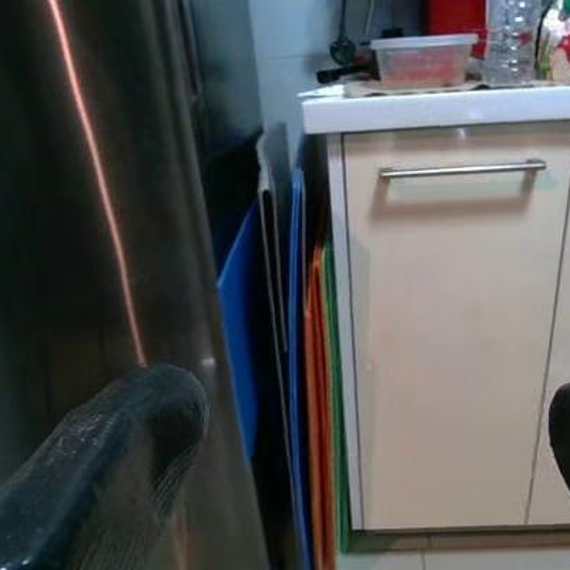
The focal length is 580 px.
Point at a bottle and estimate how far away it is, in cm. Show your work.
Position in the image: (517, 60)
Edges: (487, 40), (535, 44)
Size in pixels = sqrt((535 - 487)^2 + (44 - 40)^2) = 48 px
Real size: about 5.7 cm
Depth = focal length * real size / size in pixels = 580 * 5.7 / 48 = 68.9 cm
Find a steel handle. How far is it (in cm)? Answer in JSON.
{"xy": [533, 164], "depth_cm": 69.9}
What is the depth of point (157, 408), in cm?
8.4
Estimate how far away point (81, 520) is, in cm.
6.2
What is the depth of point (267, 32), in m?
1.031
